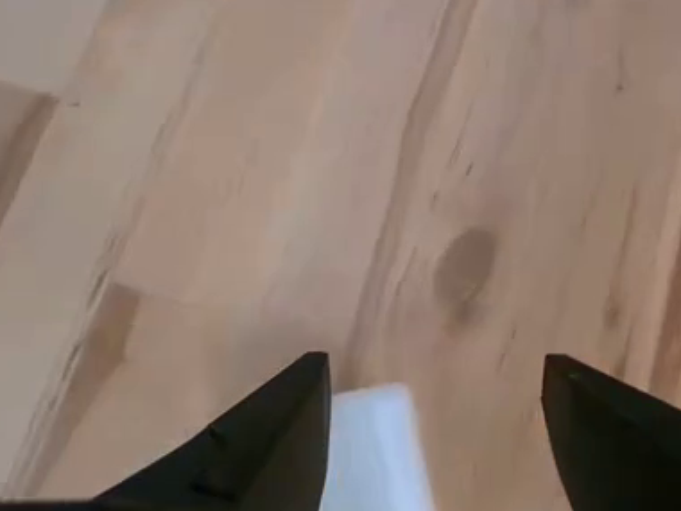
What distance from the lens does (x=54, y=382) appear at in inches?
7.46

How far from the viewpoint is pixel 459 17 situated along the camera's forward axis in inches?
8.39

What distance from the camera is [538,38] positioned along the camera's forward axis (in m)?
0.208

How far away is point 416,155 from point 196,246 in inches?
3.16

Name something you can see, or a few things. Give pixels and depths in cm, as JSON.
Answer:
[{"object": "white bottle", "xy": [380, 492], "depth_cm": 16.5}]

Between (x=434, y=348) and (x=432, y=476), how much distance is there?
0.126ft

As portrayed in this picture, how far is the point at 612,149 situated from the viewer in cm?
19.4

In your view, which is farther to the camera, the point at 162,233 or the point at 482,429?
the point at 162,233

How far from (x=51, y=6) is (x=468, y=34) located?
0.511 feet

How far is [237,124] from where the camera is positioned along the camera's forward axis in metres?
0.208

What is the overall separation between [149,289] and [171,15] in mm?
104

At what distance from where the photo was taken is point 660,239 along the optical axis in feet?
0.603

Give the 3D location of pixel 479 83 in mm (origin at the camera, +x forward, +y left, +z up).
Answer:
(205, -50, 61)

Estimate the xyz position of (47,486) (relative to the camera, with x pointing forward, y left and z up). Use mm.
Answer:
(181, 89, -71)

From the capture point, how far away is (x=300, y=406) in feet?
0.273

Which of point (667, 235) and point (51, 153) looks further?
point (51, 153)

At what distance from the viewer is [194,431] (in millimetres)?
181
